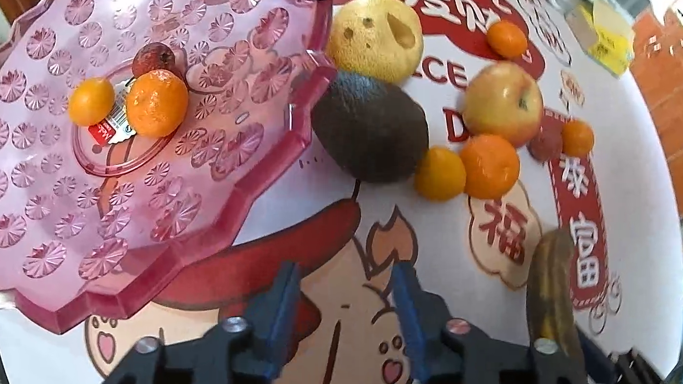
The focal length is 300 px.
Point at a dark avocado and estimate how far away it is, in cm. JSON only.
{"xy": [370, 128], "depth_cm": 14.6}
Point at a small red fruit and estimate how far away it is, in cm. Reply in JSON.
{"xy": [153, 58], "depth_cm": 15.0}
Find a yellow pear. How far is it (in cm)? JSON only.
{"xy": [375, 37], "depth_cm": 16.0}
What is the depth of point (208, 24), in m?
0.179
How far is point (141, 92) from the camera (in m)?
0.135
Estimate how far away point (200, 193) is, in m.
0.119
